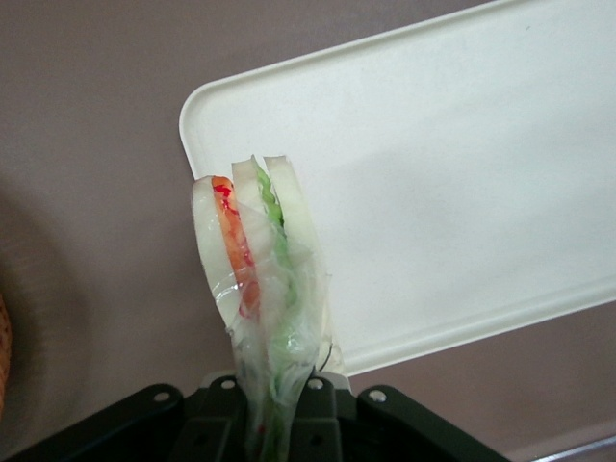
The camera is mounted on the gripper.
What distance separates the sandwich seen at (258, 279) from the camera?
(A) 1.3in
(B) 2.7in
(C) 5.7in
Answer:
C
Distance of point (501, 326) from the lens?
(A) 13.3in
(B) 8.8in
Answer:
A
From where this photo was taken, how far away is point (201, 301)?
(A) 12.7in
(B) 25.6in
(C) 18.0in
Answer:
A
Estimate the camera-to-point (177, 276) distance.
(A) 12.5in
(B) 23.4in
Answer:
A
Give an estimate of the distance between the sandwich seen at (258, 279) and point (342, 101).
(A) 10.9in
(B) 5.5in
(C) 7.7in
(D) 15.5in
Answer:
C
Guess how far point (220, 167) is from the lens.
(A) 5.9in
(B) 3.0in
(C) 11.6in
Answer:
C
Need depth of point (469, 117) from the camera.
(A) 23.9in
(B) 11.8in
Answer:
B
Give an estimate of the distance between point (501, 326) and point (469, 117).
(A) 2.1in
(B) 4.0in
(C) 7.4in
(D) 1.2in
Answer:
C
